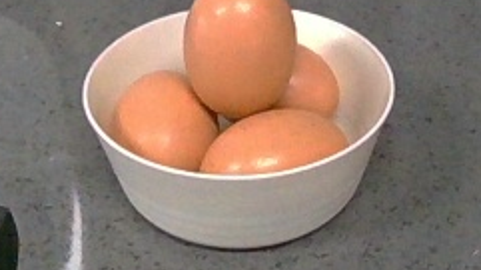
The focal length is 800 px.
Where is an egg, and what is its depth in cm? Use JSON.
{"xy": [242, 33], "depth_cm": 28.3}
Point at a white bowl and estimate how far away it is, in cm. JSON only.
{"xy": [202, 209], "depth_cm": 26.8}
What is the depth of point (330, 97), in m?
0.32
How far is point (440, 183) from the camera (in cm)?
32.1
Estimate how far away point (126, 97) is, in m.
0.31
